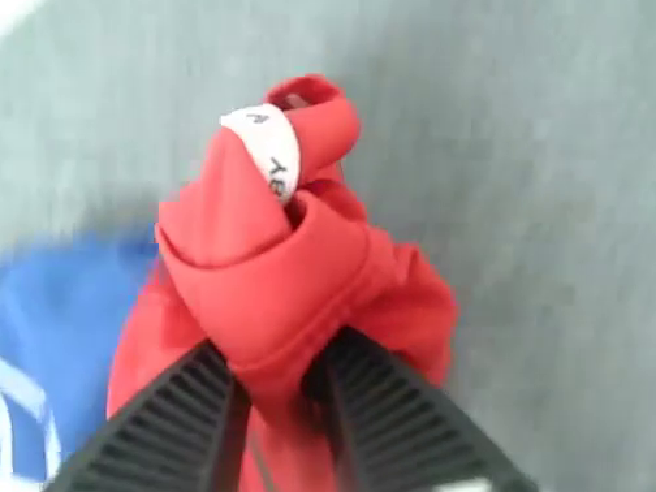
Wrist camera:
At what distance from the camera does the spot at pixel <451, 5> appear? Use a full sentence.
Seen from the camera, the spot at pixel <451, 5> lies at a depth of 31.5 cm.
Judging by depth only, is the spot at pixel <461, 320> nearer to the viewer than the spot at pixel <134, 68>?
Yes
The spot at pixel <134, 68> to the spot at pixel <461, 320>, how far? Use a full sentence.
As the crow flies, the spot at pixel <134, 68> to the spot at pixel <461, 320> is 24.5 cm.
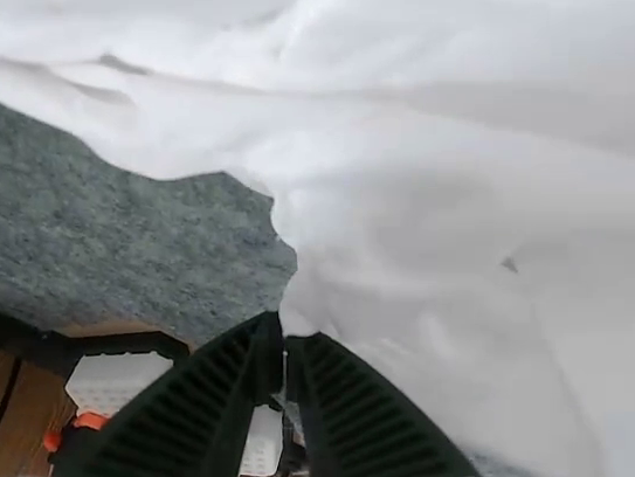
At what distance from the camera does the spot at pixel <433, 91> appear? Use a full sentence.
Seen from the camera, the spot at pixel <433, 91> lies at a depth of 10.1 cm.
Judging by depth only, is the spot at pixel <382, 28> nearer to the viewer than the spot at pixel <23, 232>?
Yes
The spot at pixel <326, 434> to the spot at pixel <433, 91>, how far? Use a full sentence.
As the crow flies, the spot at pixel <326, 434> to the spot at pixel <433, 91> is 6.6 cm.
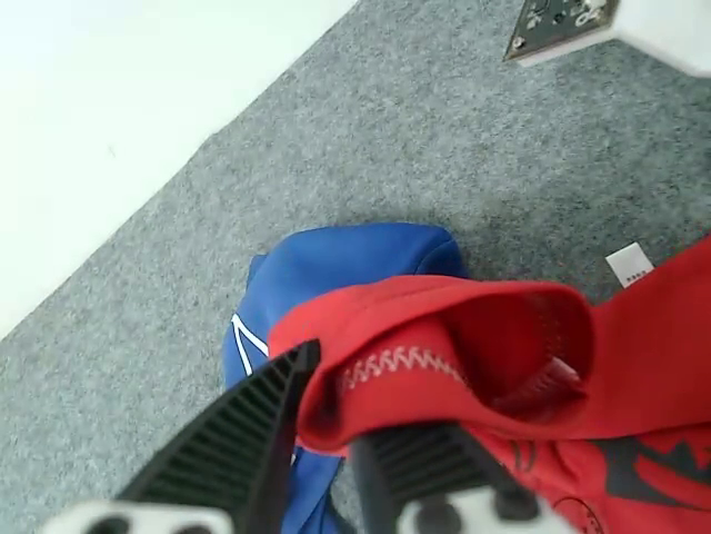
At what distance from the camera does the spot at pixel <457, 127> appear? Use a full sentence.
Seen from the camera, the spot at pixel <457, 127> lies at a depth of 29.9 cm.
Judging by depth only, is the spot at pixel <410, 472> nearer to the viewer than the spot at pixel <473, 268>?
Yes
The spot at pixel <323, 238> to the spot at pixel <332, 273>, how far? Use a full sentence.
As the crow flies, the spot at pixel <323, 238> to the spot at pixel <332, 273> is 2.3 cm.
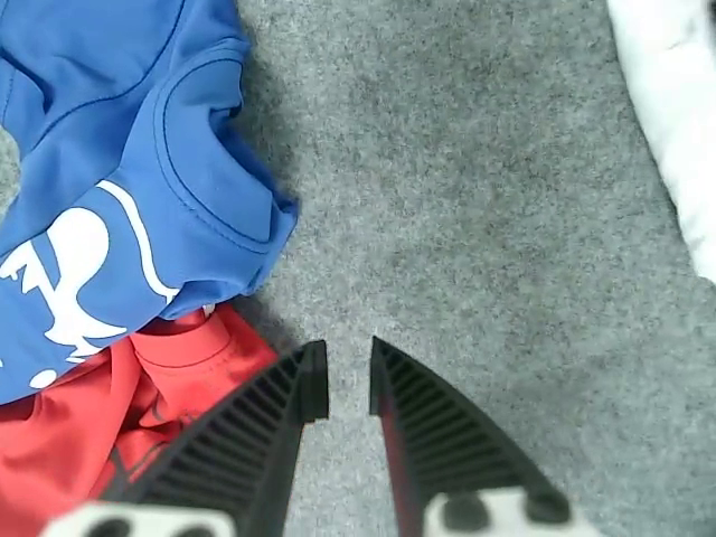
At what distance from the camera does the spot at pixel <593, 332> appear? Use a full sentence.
Seen from the camera, the spot at pixel <593, 332> lies at a depth of 24.7 cm.
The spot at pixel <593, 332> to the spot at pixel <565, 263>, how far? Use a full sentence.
As the crow flies, the spot at pixel <593, 332> to the spot at pixel <565, 263> is 3.7 cm.
